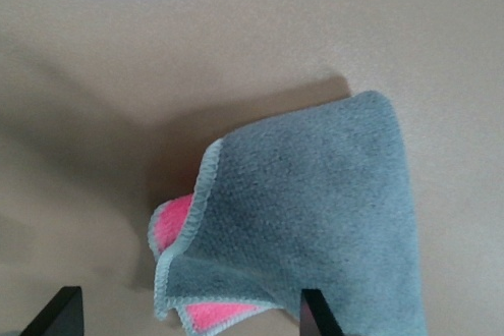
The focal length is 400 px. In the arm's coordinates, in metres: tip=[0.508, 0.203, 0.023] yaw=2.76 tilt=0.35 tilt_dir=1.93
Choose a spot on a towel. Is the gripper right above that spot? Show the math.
Towel: pixel (321, 205)
Where the gripper would land: (195, 298)
Offset right in the picture ≈ 0.053 m
Offset up in the picture ≈ 0.038 m
Picture right, in the arm's axes = (cos(yaw), sin(yaw)) = (cos(2.76), sin(2.76)) = (-0.928, 0.372)
Picture up, in the arm's axes = (-sin(yaw), cos(yaw)) = (-0.372, -0.928)
Move = offset right * picture right + offset up * picture up = 0.053 * (-0.928, 0.372) + 0.038 * (-0.372, -0.928) = (-0.063, -0.016) m
Goal = tip + move = (0.508, 0.203) + (-0.063, -0.016) = (0.445, 0.187) m
Length of the move = sqrt((-0.063)^2 + (-0.016)^2) = 0.065 m
Lined up (within 0.02 m)? 0.065 >= 0.02, so no
